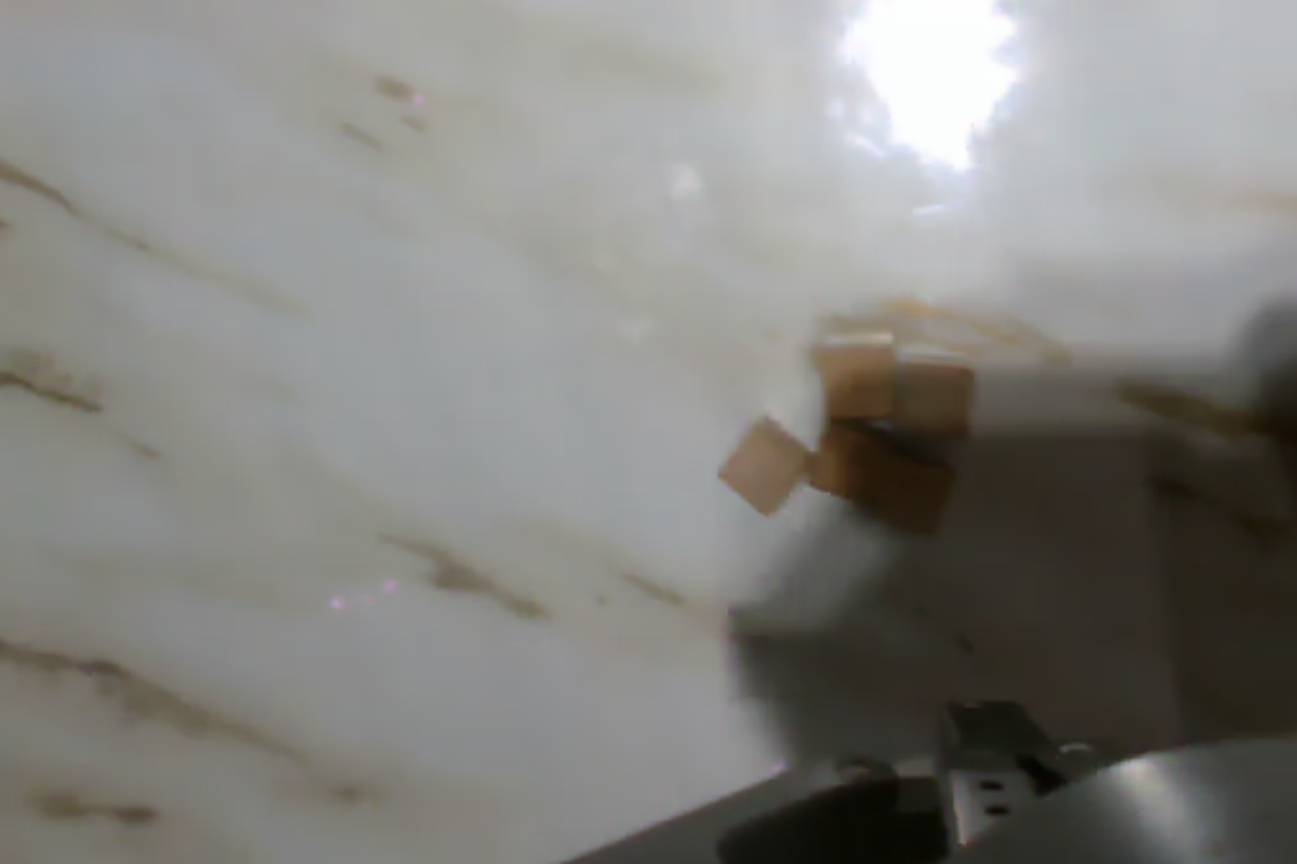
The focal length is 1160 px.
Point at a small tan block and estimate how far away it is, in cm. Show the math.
Location: (765, 465)
Endpoints: (743, 495), (791, 435)
Apparent span = sqrt((791 - 743)^2 + (495 - 435)^2) = 77 px
Actual span: about 2.2 cm
Distance from the camera = focal length * actual span / apparent span = 1160 * 2.2 / 77 = 33.1 cm
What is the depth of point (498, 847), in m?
0.351
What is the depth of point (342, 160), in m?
0.315
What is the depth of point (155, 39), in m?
0.311
